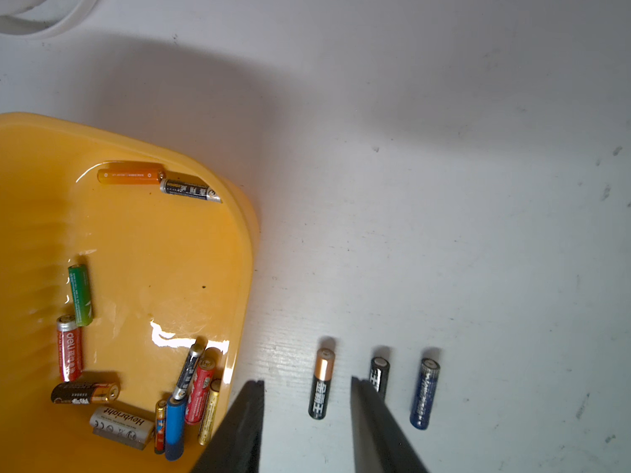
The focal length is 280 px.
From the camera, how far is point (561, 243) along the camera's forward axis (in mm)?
198

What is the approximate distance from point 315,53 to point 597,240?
21.9cm

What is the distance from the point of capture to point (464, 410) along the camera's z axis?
8.74 inches

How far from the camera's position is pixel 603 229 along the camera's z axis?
0.196 meters

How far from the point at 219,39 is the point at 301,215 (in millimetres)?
119

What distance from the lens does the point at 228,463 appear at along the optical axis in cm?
6.4

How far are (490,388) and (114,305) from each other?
0.290m

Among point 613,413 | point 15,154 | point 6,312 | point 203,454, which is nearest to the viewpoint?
point 203,454

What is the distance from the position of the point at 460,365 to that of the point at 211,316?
7.43 inches

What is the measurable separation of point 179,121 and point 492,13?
0.679 ft

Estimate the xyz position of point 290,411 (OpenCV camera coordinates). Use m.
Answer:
(-0.021, 0.130, 0.225)

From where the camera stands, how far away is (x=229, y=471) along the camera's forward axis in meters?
0.064

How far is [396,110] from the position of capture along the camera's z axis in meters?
0.185

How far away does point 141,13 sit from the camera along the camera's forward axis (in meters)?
0.176

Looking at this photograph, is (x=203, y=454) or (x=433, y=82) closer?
(x=203, y=454)

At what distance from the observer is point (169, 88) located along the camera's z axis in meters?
0.184

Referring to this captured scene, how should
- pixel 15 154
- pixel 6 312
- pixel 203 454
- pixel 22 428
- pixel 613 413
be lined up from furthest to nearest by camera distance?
pixel 613 413 → pixel 22 428 → pixel 6 312 → pixel 15 154 → pixel 203 454

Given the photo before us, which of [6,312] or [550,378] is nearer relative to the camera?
[6,312]

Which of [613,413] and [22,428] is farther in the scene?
[613,413]

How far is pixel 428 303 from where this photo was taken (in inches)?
8.17

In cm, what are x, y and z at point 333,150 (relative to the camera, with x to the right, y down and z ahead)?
(1.2, -5.4, 19.0)

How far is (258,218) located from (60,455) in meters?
0.224

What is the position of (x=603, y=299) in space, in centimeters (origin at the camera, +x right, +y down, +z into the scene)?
(19.8, 4.1, 20.4)
